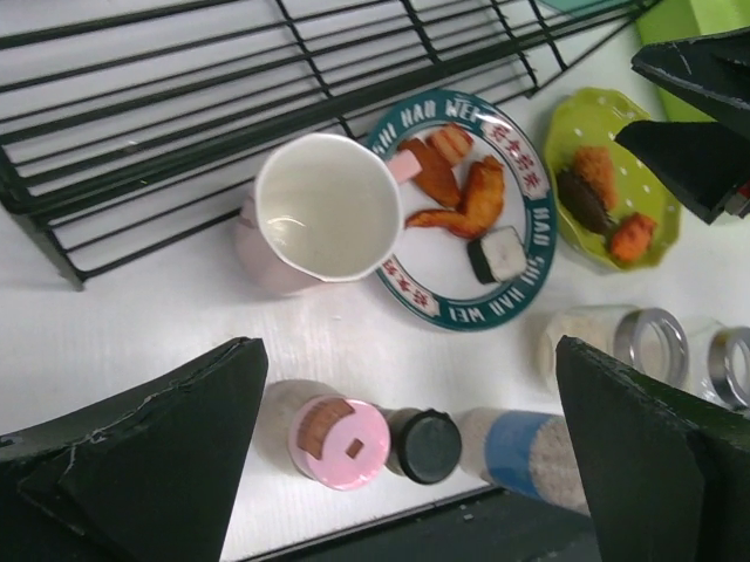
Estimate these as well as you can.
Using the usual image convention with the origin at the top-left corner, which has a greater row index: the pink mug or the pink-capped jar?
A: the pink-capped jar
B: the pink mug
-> A
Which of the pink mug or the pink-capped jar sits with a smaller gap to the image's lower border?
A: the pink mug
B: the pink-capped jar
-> B
